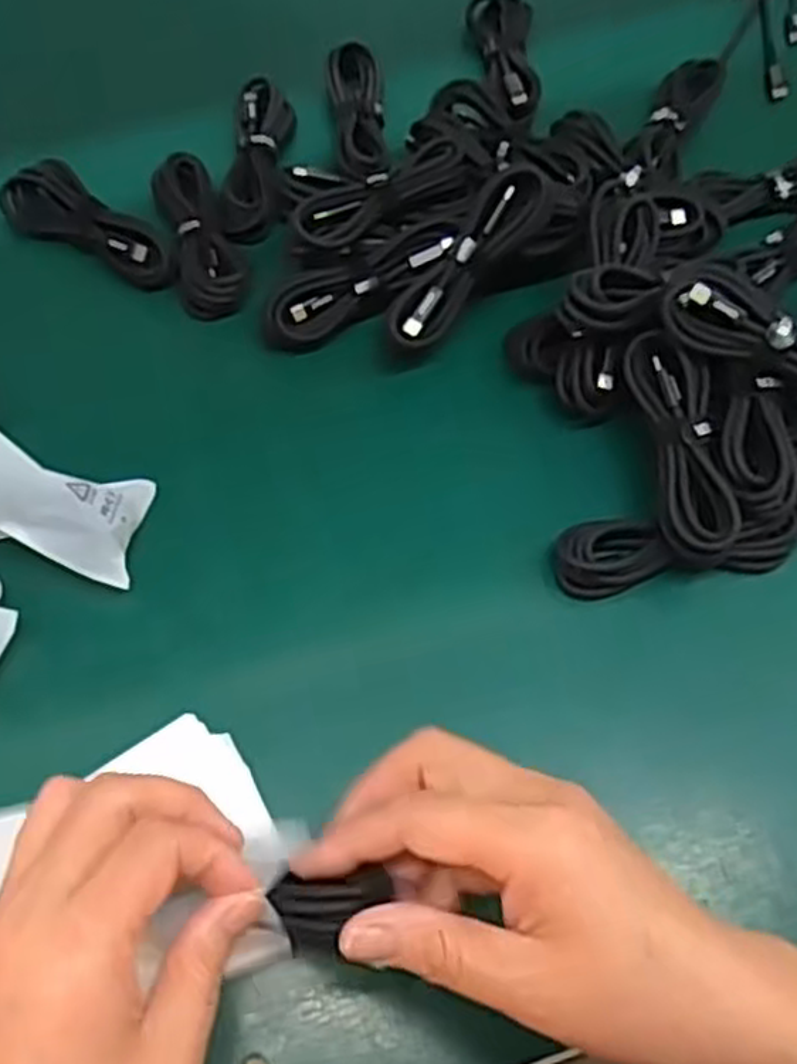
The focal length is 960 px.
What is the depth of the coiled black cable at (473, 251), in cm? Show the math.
Edge pixels: (543, 173), (389, 345)
Actual size ≈ 11.3 cm
Size in pixels = √((543 − 389)² + (345 − 173)²) = 231 px
Distance from the camera = focal length × actual size / size in pixels = 960 × 11.3 / 231 = 47.0 cm
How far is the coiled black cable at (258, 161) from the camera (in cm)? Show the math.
Edge pixels: (269, 79), (245, 244)
Actual size ≈ 9.5 cm
Size in pixels = √((269 − 245)² + (244 − 79)²) = 167 px
Distance from the camera = focal length × actual size / size in pixels = 960 × 9.5 / 167 = 54.6 cm
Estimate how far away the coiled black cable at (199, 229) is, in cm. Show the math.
Edge pixels: (177, 152), (225, 317)
Actual size ≈ 9.4 cm
Size in pixels = √((225 − 177)² + (317 − 152)²) = 172 px
Distance from the camera = focal length × actual size / size in pixels = 960 × 9.4 / 172 = 52.5 cm
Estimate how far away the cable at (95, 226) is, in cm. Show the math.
Edge pixels: (0, 190), (172, 269)
Actual size ≈ 10.5 cm
Size in pixels = √((172 − 0)² + (269 − 190)²) = 189 px
Distance from the camera = focal length × actual size / size in pixels = 960 × 10.5 / 189 = 53.3 cm
